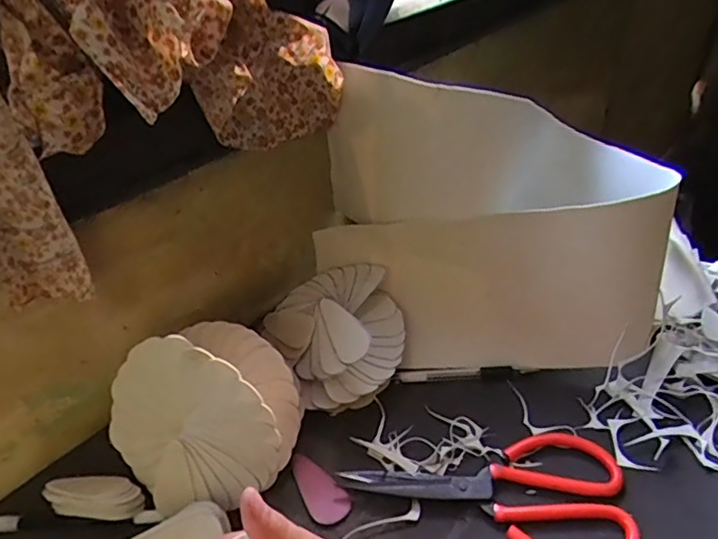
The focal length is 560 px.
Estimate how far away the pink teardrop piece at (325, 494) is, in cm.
43.2
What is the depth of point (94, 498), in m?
0.405
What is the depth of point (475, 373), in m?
0.505
